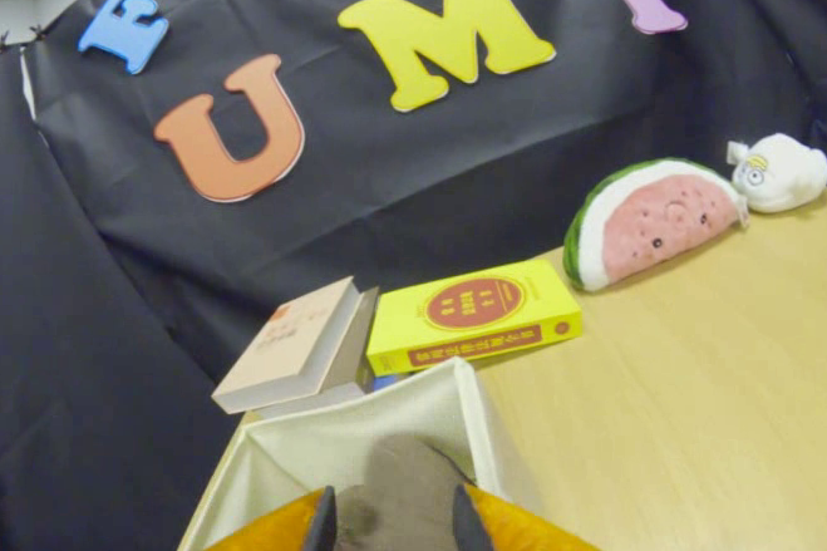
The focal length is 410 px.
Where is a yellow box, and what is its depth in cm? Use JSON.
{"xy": [502, 309], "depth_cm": 47.9}
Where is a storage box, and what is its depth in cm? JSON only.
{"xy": [296, 453], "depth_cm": 28.4}
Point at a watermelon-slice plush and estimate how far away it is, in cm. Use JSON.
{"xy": [664, 202], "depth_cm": 42.7}
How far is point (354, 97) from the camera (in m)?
0.670
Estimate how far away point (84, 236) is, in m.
0.717
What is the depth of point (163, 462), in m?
0.750
